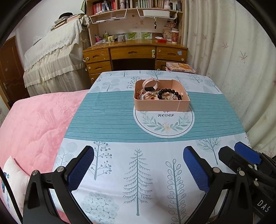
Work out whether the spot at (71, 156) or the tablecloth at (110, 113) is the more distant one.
tablecloth at (110, 113)
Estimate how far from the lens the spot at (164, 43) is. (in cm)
94.1
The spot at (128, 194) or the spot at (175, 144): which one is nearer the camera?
spot at (128, 194)
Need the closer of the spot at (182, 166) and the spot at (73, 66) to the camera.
spot at (182, 166)
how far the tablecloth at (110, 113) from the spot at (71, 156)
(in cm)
18.6
